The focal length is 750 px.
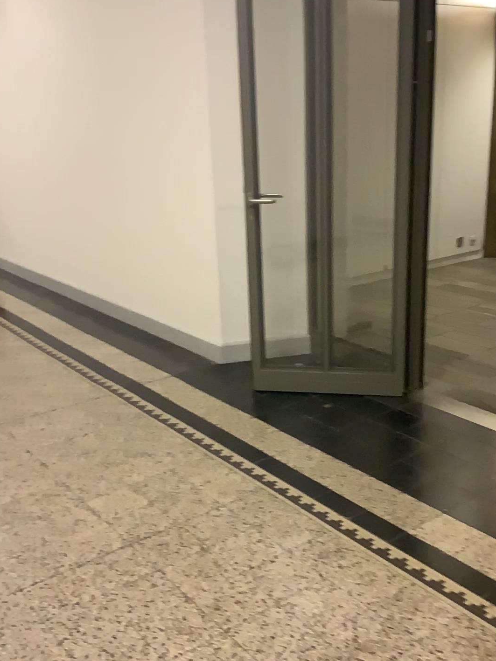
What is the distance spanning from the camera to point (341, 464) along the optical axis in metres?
3.21

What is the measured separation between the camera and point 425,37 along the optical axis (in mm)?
3441

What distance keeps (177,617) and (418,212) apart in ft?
7.54

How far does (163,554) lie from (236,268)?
7.03 feet

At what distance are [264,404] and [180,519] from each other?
1.15 m

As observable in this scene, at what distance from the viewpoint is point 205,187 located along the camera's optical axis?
432cm

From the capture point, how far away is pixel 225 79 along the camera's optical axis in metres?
4.05

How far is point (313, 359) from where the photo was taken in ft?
13.5

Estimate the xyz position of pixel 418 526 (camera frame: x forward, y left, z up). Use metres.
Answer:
(2.70, -0.62, -0.72)

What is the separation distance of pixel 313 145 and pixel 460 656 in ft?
8.29

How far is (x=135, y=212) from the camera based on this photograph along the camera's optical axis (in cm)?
502

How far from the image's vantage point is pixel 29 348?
4.94 metres

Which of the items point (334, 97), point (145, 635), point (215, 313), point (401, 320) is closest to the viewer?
point (145, 635)

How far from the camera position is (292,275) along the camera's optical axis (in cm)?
444

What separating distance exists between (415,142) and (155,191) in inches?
72.4

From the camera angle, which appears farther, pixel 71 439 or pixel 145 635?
pixel 71 439

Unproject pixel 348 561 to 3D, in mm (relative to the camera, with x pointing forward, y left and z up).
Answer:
(2517, -340, -785)

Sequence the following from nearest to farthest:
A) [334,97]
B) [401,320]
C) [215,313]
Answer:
[334,97] < [401,320] < [215,313]

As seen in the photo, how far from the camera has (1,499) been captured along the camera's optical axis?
3.04m

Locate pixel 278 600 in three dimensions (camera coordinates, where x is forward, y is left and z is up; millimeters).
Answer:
(2335, -95, -847)

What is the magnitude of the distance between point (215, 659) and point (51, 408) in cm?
215

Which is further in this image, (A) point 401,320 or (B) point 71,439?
(A) point 401,320
